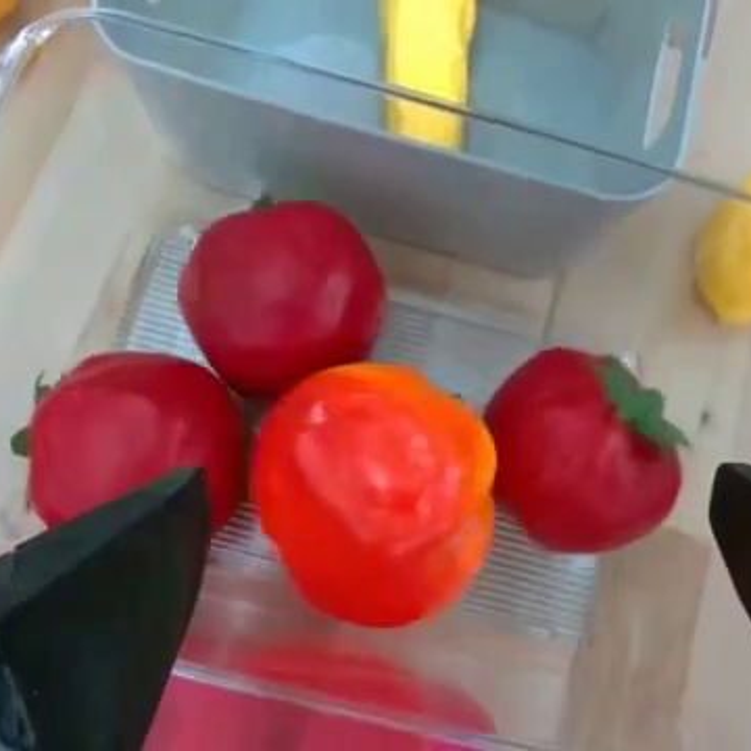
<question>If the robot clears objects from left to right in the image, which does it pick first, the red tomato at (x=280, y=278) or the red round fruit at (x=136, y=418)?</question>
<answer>The red round fruit</answer>
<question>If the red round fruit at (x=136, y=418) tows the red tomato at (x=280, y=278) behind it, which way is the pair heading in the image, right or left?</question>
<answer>Left</answer>
